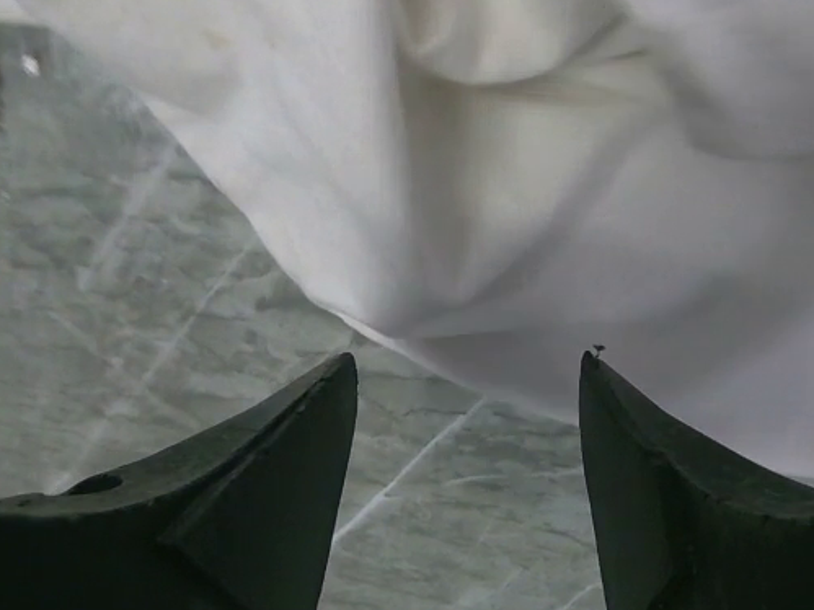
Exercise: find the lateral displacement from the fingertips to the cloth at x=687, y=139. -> right: 49 mm
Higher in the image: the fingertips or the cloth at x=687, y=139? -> the cloth at x=687, y=139
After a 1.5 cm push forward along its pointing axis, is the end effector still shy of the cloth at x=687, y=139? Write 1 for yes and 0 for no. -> 1
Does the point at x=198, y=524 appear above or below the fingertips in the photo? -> below
